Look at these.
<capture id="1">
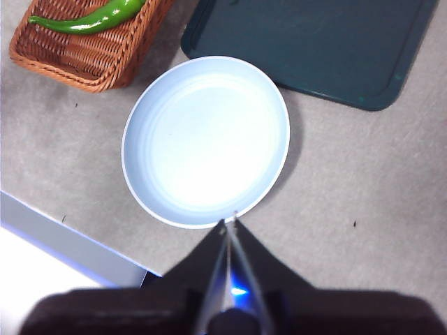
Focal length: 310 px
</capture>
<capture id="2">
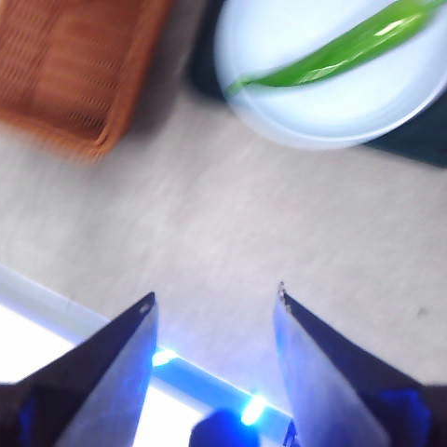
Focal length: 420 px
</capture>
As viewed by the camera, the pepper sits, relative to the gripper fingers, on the right.
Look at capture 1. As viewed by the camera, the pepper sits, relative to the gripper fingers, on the left.
